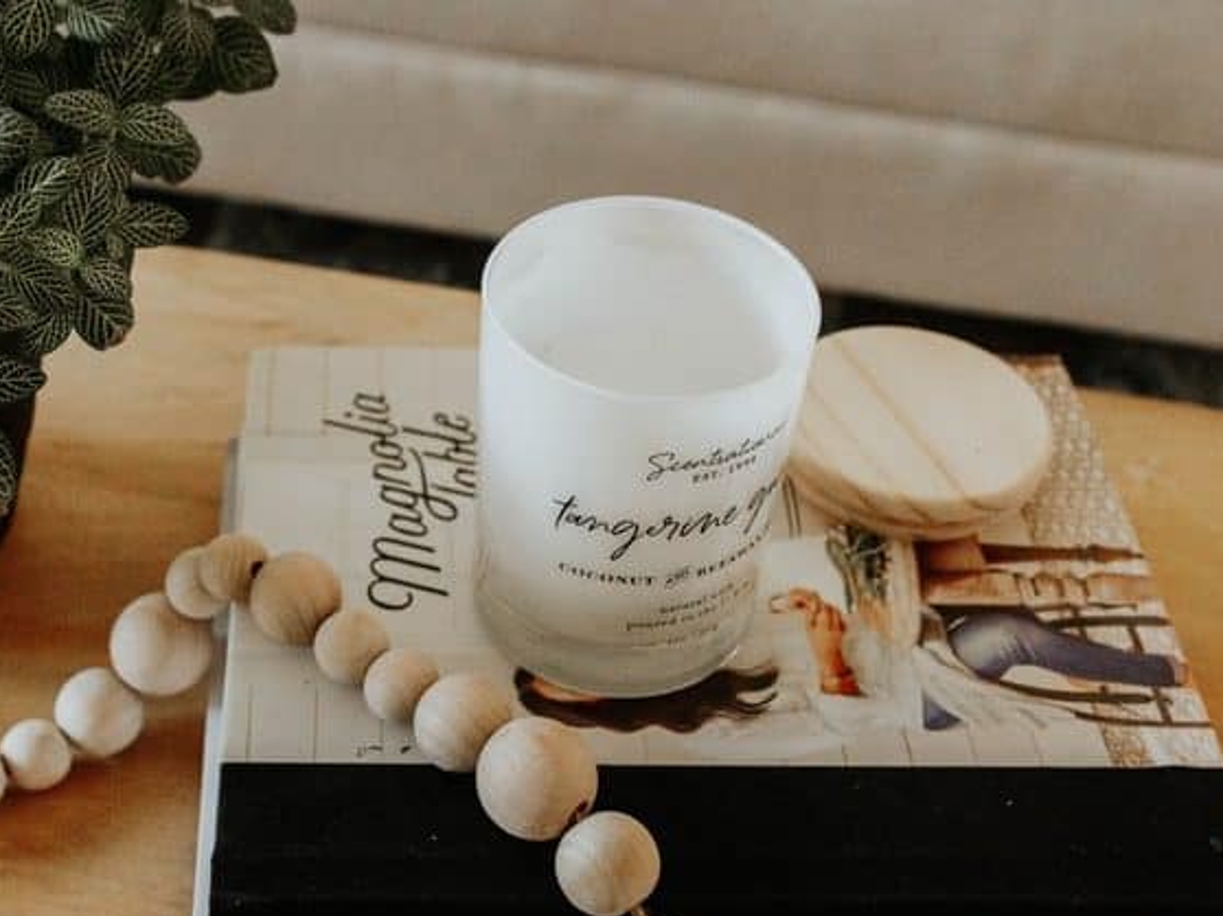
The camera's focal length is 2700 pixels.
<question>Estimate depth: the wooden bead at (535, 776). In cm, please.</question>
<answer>63.9 centimeters.</answer>
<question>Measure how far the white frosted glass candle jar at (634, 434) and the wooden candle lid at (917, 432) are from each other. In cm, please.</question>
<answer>14.6 centimeters.</answer>
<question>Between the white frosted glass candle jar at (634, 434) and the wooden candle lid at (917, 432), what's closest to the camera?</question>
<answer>The white frosted glass candle jar.</answer>
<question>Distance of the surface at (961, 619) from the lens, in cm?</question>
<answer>71.7 centimeters.</answer>
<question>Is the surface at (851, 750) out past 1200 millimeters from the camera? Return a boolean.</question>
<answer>False</answer>
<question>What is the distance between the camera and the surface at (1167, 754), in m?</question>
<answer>0.680 meters.</answer>
